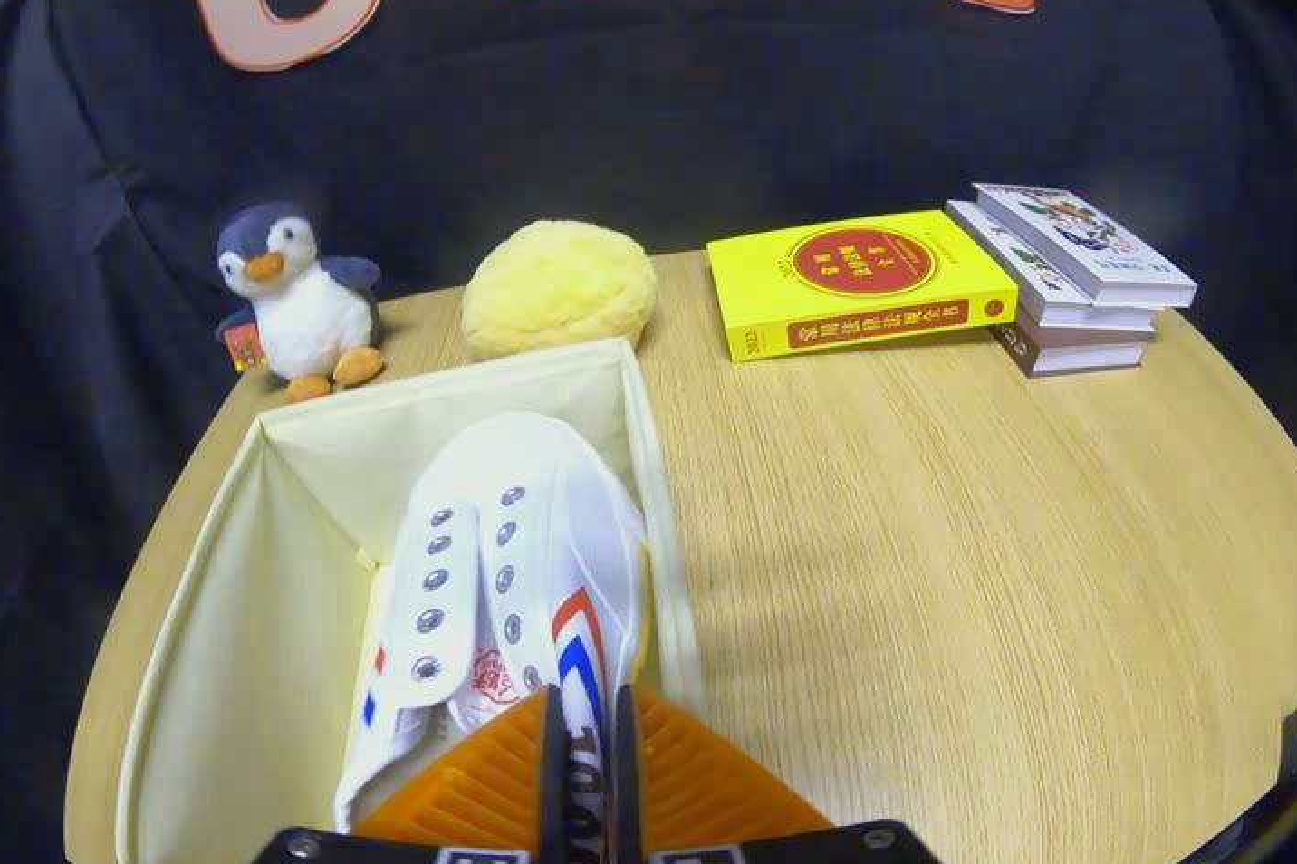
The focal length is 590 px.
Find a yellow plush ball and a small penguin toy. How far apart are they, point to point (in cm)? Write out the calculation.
Yellow plush ball: at (564, 281), depth ≈ 43.8 cm
Small penguin toy: at (307, 290), depth ≈ 52.0 cm
Gap across the image ≈ 26.1 cm
Depth gap = 52.0 − 43.8 = 8.2 cm
Straight-line distance = √(gap across the image² + depth gap²) = √(26.1² + 8.2²) = 27.4 cm
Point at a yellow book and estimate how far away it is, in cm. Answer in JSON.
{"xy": [870, 278], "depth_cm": 45.0}
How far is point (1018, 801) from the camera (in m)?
0.185
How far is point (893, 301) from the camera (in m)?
0.422
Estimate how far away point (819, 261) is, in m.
0.491
